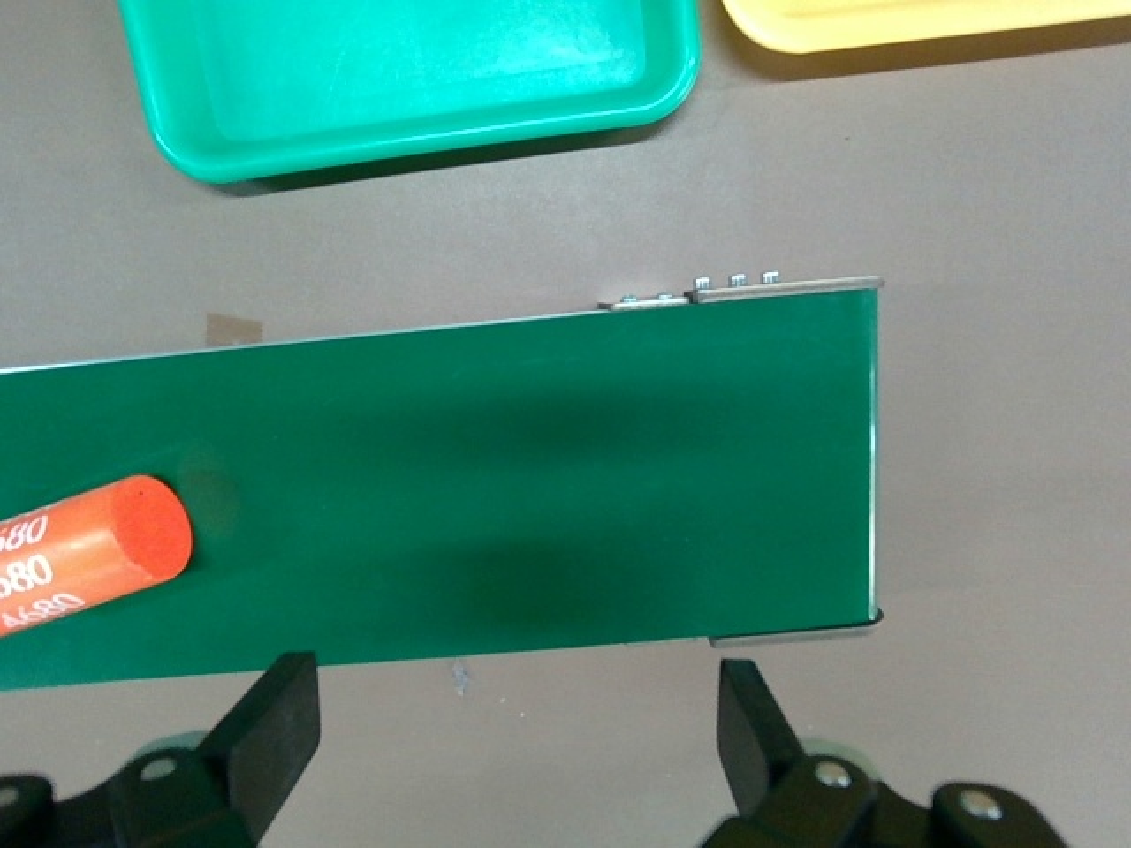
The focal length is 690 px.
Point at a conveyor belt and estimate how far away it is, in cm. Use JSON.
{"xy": [529, 495], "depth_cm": 29.4}
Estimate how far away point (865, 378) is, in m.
0.288
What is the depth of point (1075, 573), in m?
0.374
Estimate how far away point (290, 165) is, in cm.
31.3
